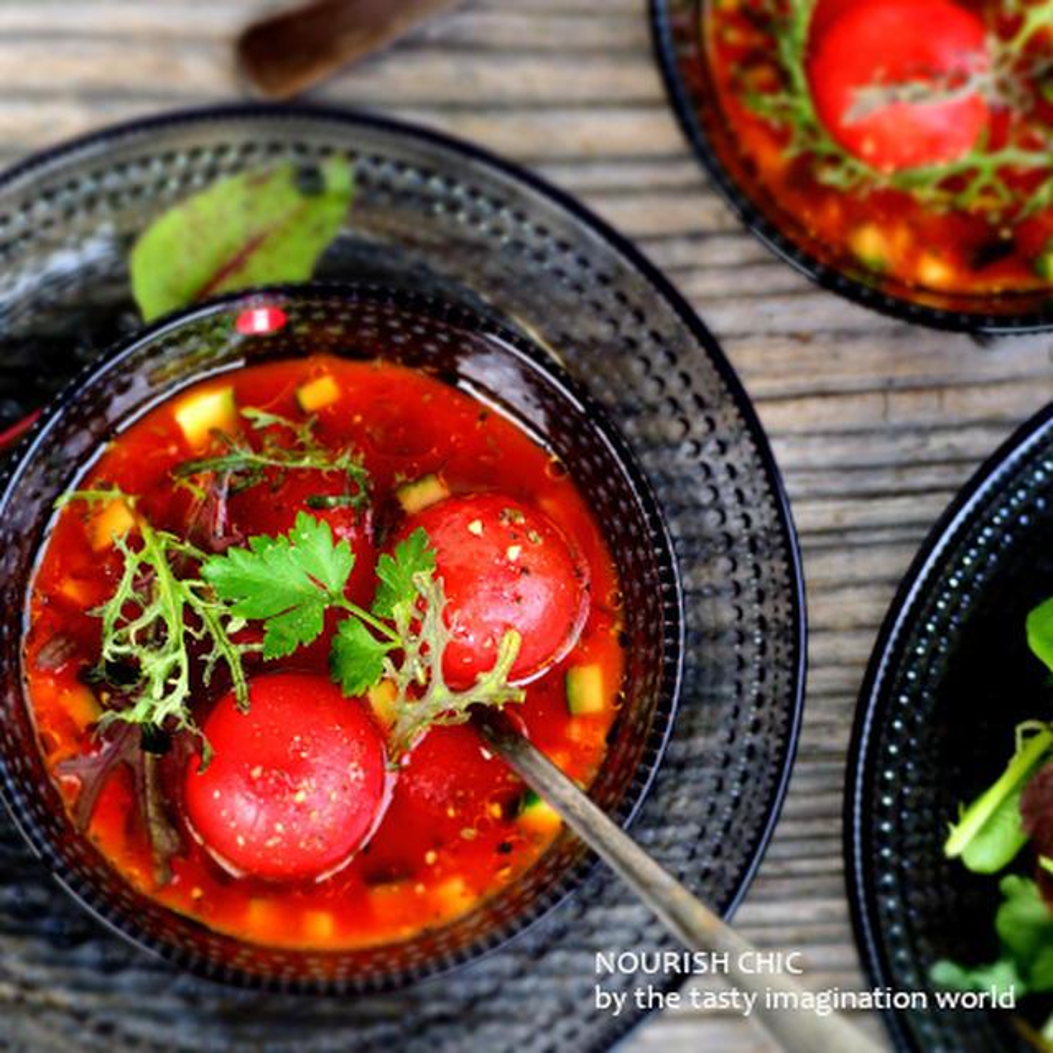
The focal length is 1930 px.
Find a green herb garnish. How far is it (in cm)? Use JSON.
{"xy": [362, 634], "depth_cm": 32.8}
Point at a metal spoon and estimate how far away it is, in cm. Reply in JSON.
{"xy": [673, 902], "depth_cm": 30.4}
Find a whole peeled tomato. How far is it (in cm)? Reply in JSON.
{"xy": [287, 779], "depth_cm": 33.2}
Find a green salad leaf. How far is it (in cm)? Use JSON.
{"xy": [163, 627], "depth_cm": 33.5}
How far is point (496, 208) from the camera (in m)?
0.380
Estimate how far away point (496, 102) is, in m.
0.403
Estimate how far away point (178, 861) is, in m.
0.351
